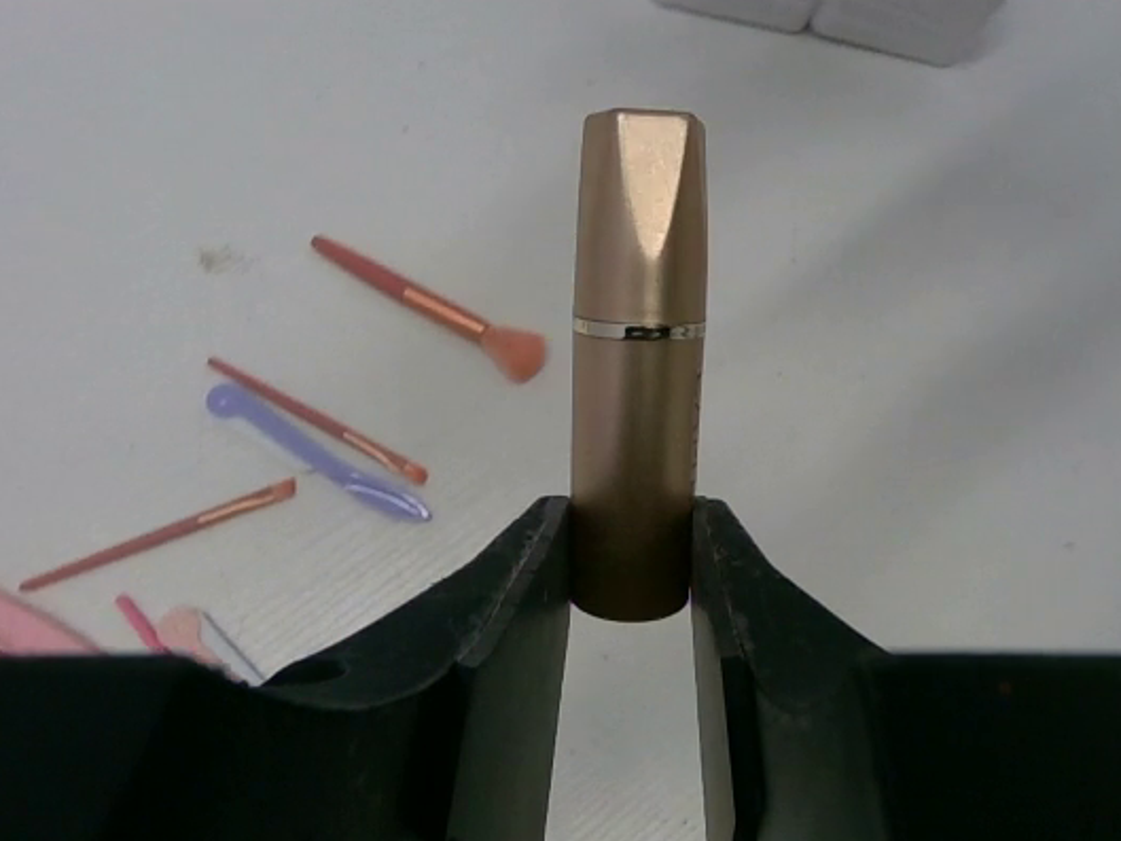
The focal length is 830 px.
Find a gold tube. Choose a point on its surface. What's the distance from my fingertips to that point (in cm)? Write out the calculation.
Where the fingertips would meet: at (632, 517), depth ≈ 14.9 cm
Gold tube: at (641, 191), depth ≈ 11.8 cm
Forward = object depth − fingertip depth = 11.8 − 14.9 = -3.1 cm
Right of the fingertips ≈ 0.2 cm
Down from the fingertips ≈ -5.0 cm
Distance = √(forward² + right² + down²) = √((-3.1)² + 0.2² + (-5.0)²) = 5.9 cm
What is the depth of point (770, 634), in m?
0.085
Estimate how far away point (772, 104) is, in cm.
44.6
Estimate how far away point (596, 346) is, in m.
0.124
